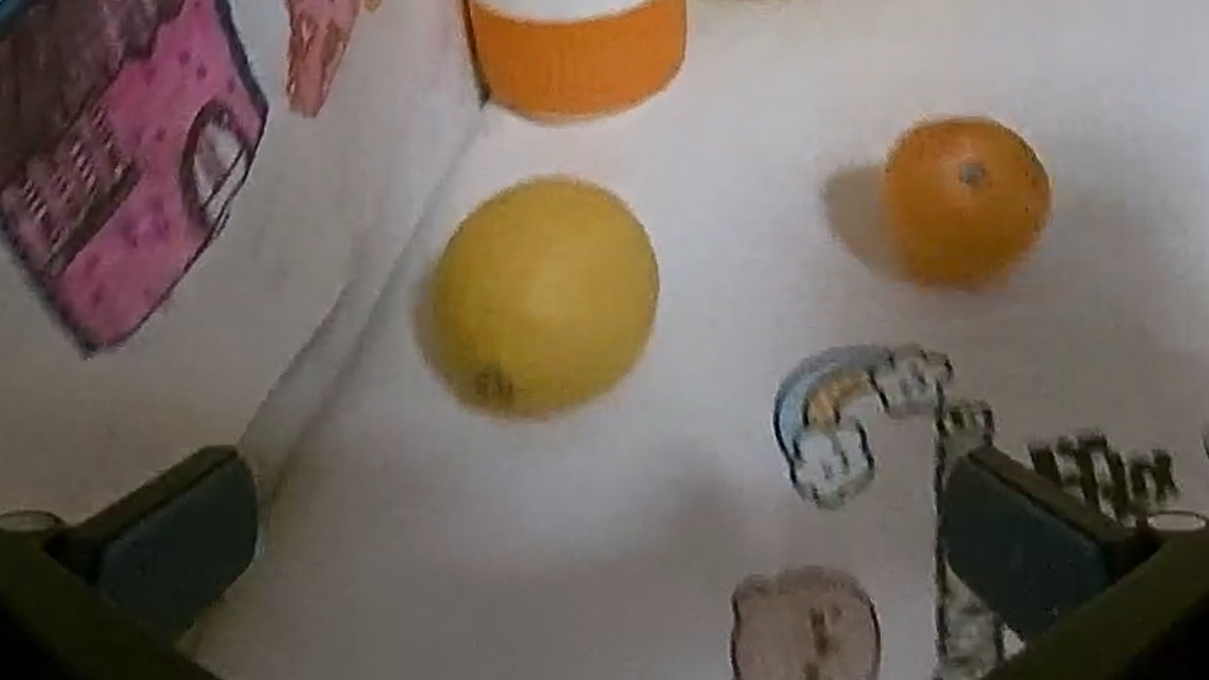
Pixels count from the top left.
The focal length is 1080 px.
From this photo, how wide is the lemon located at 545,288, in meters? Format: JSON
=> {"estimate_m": 0.055}
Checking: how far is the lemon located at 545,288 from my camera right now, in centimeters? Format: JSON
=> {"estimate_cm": 25.1}
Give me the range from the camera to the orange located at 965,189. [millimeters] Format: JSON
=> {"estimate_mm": 279}
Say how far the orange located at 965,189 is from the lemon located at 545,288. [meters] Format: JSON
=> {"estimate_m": 0.117}
